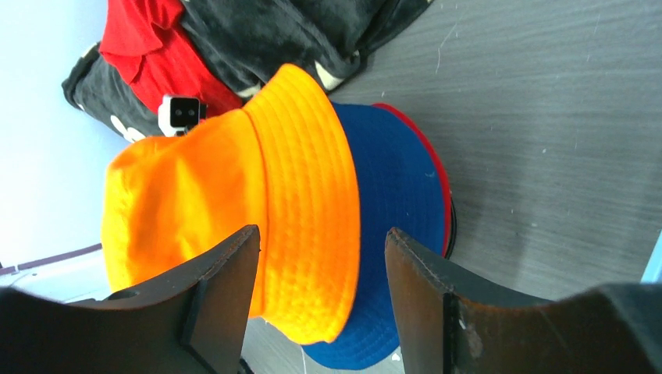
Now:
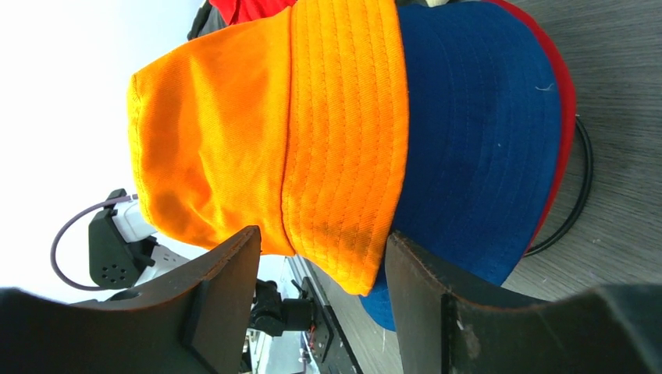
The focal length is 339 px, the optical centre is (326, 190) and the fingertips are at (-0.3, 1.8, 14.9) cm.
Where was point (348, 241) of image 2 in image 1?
[324, 299]
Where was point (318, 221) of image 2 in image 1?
[298, 287]
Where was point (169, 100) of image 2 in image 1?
[159, 197]
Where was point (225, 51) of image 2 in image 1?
[203, 152]
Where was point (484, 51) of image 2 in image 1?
[389, 147]
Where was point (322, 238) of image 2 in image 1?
[300, 300]
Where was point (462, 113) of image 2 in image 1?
[381, 192]
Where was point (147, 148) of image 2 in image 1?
[134, 237]
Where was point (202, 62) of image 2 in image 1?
[186, 163]
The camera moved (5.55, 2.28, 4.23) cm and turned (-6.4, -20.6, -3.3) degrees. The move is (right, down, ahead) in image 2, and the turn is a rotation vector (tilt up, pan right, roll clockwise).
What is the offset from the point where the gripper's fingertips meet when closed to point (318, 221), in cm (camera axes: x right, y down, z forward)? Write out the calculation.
Same point in image 1: (298, 287)
Lens distortion: small
Corrected for the turn = (298, 287) rotated by (6.4, 20.6, 3.3) degrees = (417, 251)
Disparity in x = 417 − 318 = 99 px
Pixels from centre = 417 − 326 = 91 px
Depth = (focal length × move right − pixels from centre × move ahead) / disparity = (339 × 5.55 − 91 × 4.23) / 99 = (1881.45 − 384.93) / 99 = 1496.52 / 99 = 15.1 cm
Right of the camera = (x − centre x) × depth / focal length = (318 − 326) × 15.1 / 339 = -0.4 cm
Down from the camera = (y − centre y) × depth / focal length = (221 − 190) × 15.1 / 339 = 1.4 cm
From the fingertips = (right, down, depth) − fingertips = (-0.4, 1.4, 15.1) − (-0.3, 1.8, 14.9) = (-0.1, -0.4, 0.2) cm
Would the fingertips close on that exact spot? yes
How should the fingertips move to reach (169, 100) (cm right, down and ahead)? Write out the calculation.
Same point in image 1: (159, 197)
Lens distortion: small
Corrected for the turn = (159, 197) rotated by (6.4, 20.6, 3.3) degrees = (293, 154)
Disparity in x = 293 − 169 = 124 px
Pixels from centre = 293 − 326 = -33 px
Depth = (focal length × move right − pixels from centre × move ahead) / disparity = (339 × 5.55 − (-33) × 4.23) / 124 = (1881.45 − (-139.59)) / 124 = 2021.04 / 124 = 16.3 cm
Right of the camera = (x − centre x) × depth / focal length = (169 − 326) × 16.3 / 339 = -7.5 cm
Down from the camera = (y − centre y) × depth / focal length = (100 − 190) × 16.3 / 339 = -4.3 cm
From the fingertips = (right, down, depth) − fingertips = (-7.5, -4.3, 16.3) − (-0.3, 1.8, 14.9) = (-7.2, -6.1, 1.4) cm
Would the fingertips close on that exact spot? no
